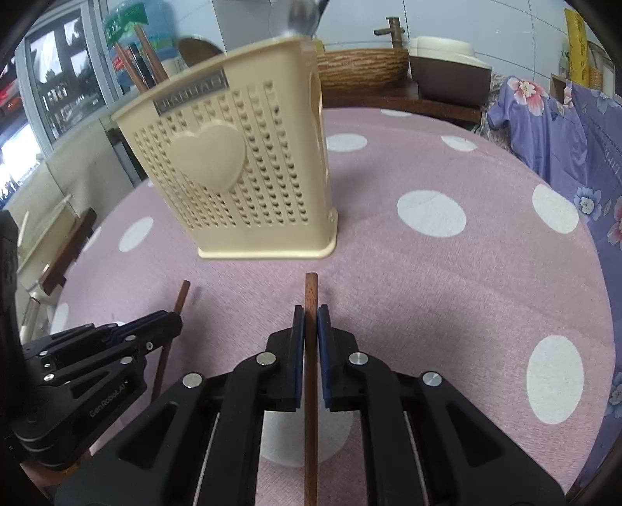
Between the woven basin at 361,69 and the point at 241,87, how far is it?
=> I'd say 25.0 in.
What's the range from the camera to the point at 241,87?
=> It's roughly 3.8 in from the lens.
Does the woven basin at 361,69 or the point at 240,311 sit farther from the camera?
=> The woven basin at 361,69 is further.
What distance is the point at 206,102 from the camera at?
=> The point at 206,102 sits about 4.0 in away.
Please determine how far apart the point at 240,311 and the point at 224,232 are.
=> My estimate is 2.6 in.
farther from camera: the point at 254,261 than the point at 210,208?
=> yes
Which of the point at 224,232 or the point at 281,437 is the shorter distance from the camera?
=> The point at 281,437 is closer.
